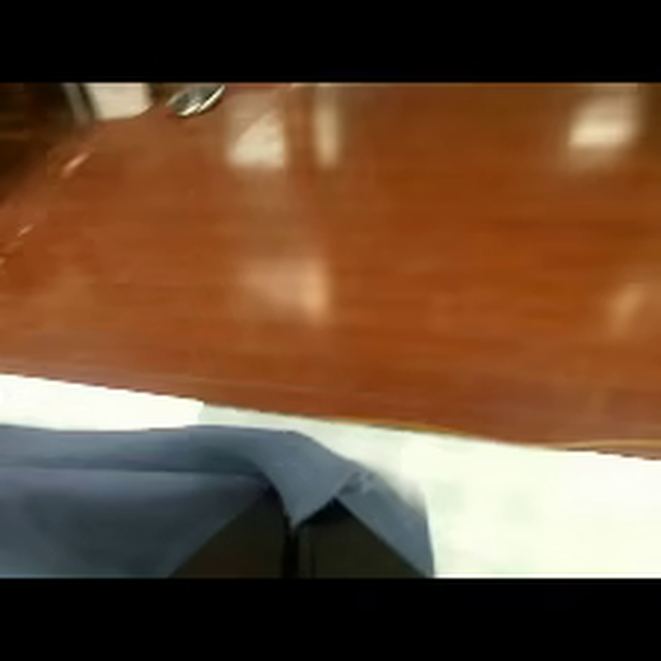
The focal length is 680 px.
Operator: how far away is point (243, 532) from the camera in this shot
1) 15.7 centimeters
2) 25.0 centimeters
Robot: 1
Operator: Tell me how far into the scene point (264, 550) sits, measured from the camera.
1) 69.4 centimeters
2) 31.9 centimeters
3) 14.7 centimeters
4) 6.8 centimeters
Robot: 3
